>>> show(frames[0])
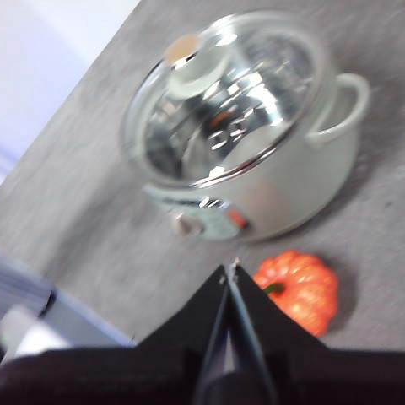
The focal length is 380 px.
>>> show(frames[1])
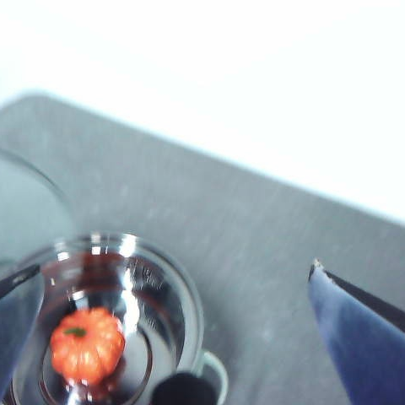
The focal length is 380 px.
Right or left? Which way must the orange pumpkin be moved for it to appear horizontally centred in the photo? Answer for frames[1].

right

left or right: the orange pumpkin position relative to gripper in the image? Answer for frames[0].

right

